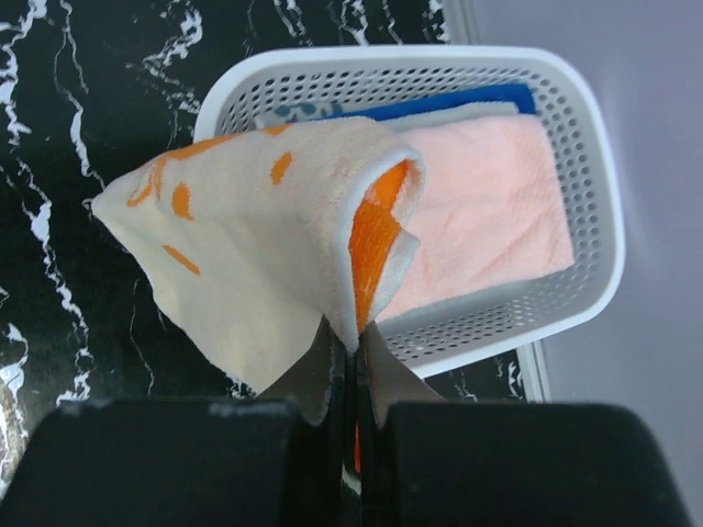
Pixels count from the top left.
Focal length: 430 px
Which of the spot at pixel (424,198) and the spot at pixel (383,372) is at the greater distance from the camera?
The spot at pixel (424,198).

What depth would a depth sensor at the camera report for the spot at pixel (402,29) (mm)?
419 millimetres.

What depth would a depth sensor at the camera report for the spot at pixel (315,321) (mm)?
142 millimetres.

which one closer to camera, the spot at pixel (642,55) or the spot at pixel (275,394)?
The spot at pixel (275,394).

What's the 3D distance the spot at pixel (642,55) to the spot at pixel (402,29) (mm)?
210 millimetres.

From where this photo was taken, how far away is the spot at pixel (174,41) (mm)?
346 millimetres.

